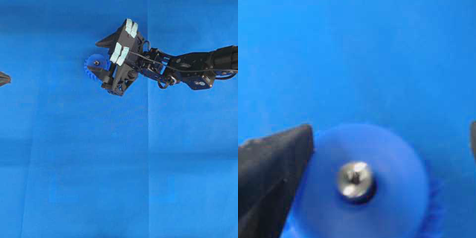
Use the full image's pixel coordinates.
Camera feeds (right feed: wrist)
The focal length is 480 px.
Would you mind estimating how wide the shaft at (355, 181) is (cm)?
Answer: 1.2 cm
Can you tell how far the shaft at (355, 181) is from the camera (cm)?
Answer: 15.6 cm
